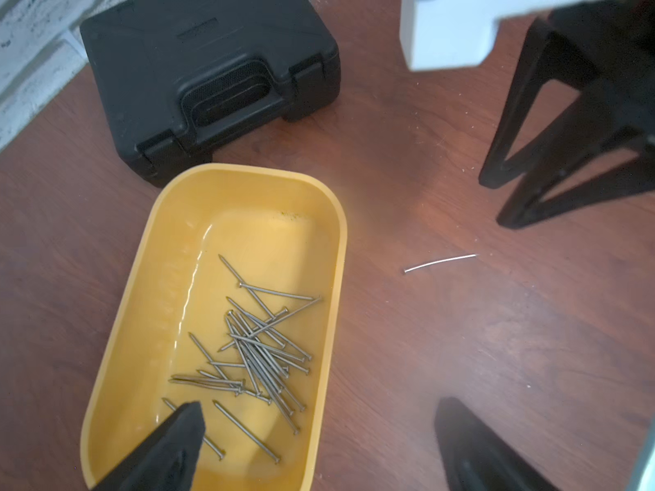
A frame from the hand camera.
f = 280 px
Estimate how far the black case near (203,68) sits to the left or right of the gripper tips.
left 4.5 in
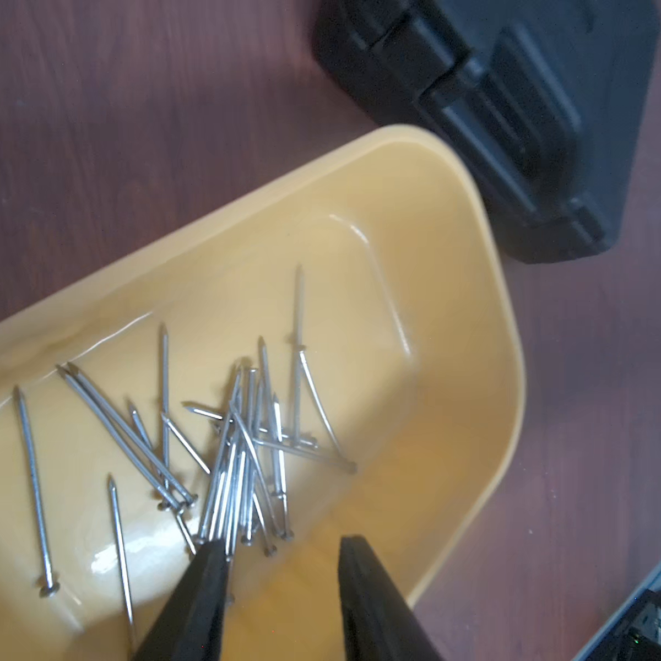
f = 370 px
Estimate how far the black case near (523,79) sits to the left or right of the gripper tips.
right 4.9 in
